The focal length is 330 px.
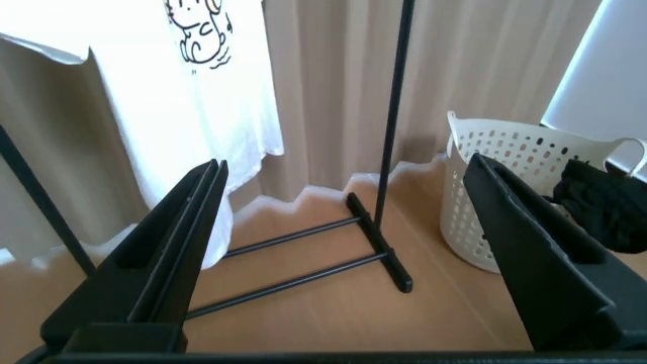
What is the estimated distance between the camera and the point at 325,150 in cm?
115.3

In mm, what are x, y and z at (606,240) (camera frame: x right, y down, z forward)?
(629, 131, 720)

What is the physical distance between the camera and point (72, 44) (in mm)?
291

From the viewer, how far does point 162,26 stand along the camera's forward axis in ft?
1.359

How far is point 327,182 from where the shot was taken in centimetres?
125.2

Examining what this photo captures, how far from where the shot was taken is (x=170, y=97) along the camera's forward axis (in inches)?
17.05

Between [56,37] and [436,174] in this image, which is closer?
[56,37]

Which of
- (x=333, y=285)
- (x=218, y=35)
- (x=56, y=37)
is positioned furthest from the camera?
(x=333, y=285)

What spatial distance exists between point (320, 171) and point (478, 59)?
0.674 m

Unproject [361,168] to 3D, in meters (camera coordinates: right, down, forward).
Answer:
(0.158, -0.051, 1.316)

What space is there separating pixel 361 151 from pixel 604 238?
758mm

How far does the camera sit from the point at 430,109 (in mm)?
1203

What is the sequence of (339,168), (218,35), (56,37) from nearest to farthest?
(56,37) < (218,35) < (339,168)

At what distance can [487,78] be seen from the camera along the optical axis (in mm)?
1215

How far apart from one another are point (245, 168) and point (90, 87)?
395mm

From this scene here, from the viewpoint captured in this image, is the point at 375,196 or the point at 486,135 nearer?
the point at 486,135

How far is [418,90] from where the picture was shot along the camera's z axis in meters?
1.160

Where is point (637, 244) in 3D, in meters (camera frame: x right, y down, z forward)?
(0.686, 0.138, 0.709)

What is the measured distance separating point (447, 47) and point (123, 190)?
42.62 inches

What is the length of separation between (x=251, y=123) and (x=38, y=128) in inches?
19.24

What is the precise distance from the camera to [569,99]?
4.465ft

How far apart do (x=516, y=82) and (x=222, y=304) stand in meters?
1.313

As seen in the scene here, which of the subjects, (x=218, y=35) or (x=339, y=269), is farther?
(x=339, y=269)
